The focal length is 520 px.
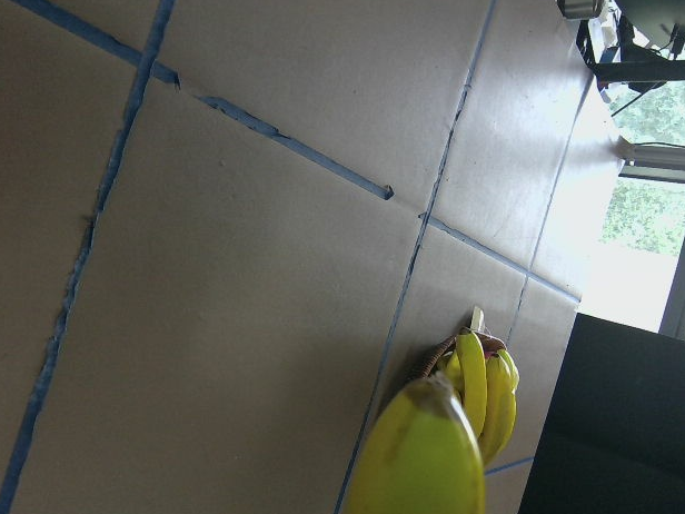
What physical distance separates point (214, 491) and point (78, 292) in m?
0.24

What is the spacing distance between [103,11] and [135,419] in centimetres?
28.4

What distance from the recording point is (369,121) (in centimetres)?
52.6

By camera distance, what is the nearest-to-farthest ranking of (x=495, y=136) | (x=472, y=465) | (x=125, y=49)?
(x=472, y=465) → (x=125, y=49) → (x=495, y=136)

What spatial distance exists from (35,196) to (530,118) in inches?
28.83

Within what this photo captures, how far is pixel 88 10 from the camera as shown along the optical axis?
30.8 centimetres

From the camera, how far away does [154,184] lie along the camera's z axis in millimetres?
363

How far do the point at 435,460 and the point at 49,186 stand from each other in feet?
0.96

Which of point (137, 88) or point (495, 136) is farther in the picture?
point (495, 136)

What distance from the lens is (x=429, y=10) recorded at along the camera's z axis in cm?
56.2

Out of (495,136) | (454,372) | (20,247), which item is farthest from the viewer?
(495,136)

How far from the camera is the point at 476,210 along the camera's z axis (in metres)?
0.75

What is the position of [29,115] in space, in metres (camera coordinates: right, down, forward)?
(-0.180, -0.082, 0.297)

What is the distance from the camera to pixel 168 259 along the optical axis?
0.39 m

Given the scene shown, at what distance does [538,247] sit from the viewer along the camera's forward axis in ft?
3.21

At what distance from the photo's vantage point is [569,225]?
3.572 feet

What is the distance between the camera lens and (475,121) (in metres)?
0.69

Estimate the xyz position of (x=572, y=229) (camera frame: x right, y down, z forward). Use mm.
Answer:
(493, -58, 1109)

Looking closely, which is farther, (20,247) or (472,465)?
(20,247)

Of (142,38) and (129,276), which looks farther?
(129,276)

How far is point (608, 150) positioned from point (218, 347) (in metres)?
1.09

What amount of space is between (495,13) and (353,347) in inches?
18.32

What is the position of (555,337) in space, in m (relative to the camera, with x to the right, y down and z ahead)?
(0.489, 0.185, 1.187)
